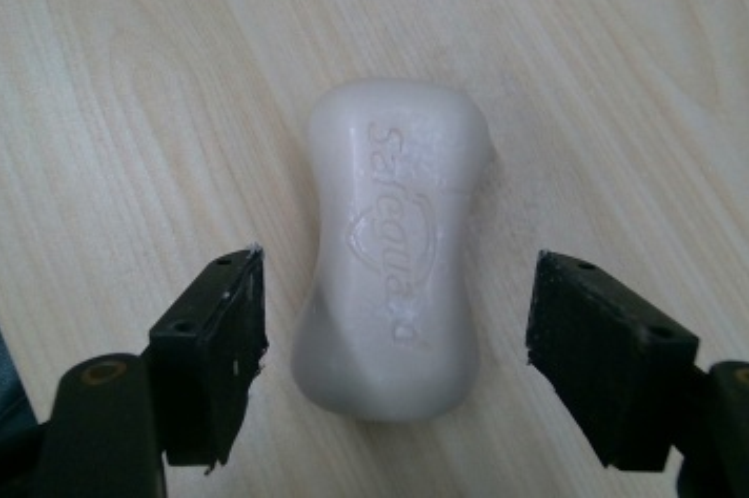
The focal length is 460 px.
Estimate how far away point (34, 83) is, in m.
0.146
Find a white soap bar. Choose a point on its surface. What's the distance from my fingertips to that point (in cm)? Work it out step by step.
Where the fingertips would meet: at (388, 272), depth ≈ 11.2 cm
White soap bar: at (400, 148), depth ≈ 11.7 cm
Forward = object depth - fingertip depth = 11.7 - 11.2 = 0.5 cm
Right of the fingertips ≈ 0.3 cm
Down from the fingertips ≈ -3.1 cm
Straight-line distance = √(forward² + right² + down²) = √(0.5² + 0.3² + (-3.1)²) = 3.2 cm
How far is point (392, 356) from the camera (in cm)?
11.3
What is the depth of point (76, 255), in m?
0.143
